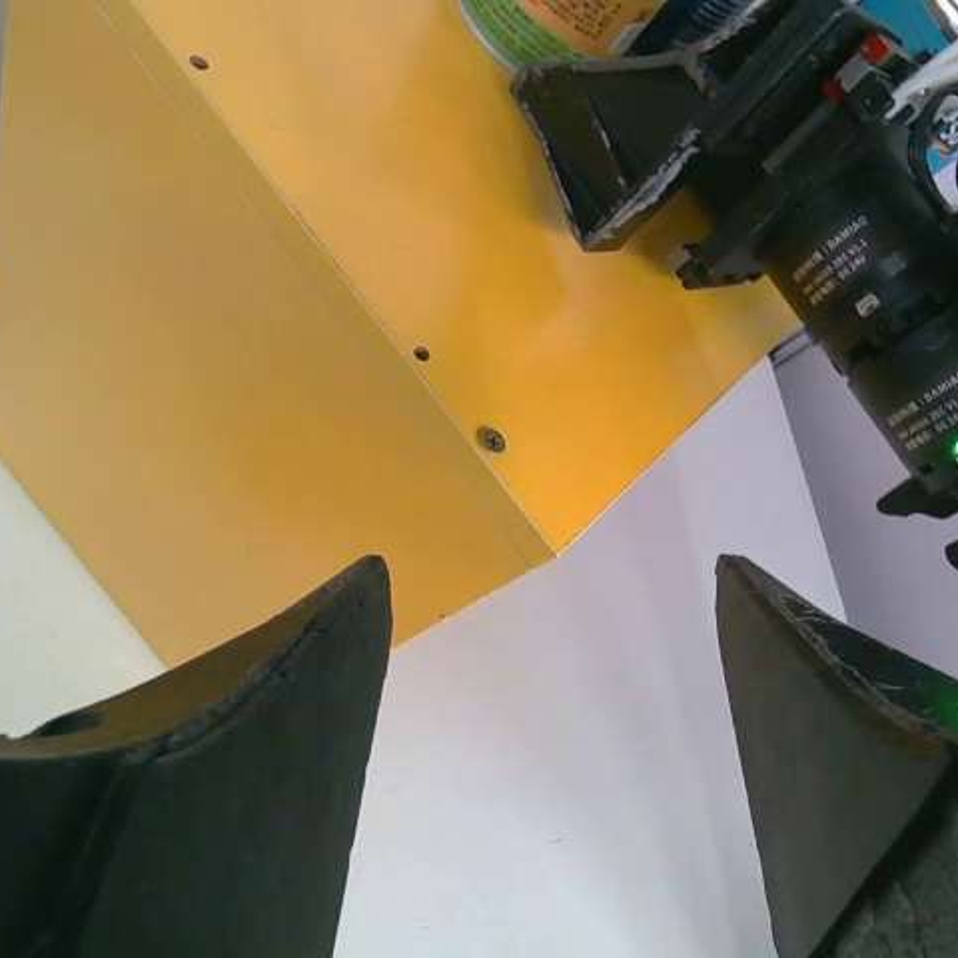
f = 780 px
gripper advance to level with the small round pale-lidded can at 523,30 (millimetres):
244
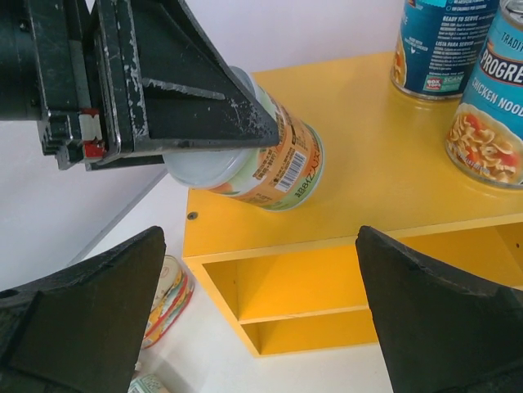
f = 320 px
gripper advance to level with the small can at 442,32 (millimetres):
187
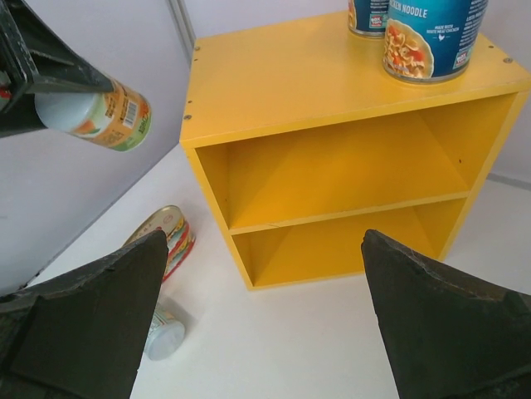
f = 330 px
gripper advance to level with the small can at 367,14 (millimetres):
328
